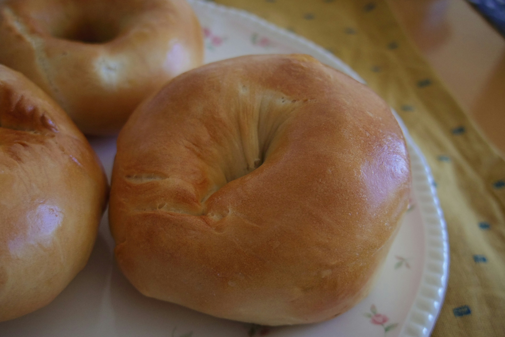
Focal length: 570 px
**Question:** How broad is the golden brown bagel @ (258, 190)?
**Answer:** about 3.9 inches

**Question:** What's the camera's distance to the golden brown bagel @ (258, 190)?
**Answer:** about 7.2 inches

